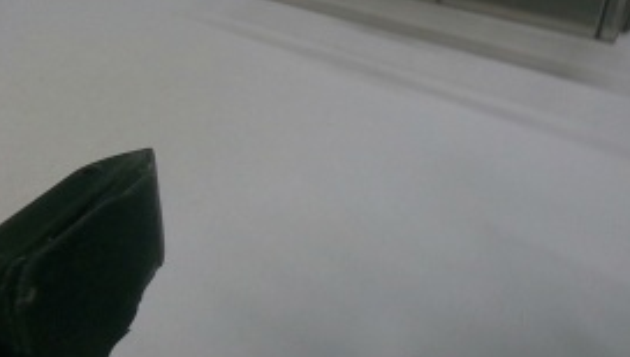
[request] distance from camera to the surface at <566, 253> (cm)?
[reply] 17.2 centimetres.
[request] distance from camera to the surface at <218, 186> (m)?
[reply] 0.221 metres.
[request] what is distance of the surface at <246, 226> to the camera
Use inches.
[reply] 8.0 inches.
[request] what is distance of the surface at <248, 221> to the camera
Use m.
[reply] 0.206 metres.
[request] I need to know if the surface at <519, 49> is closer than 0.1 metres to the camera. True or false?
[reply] False.
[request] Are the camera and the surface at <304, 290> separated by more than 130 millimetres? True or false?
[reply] True.
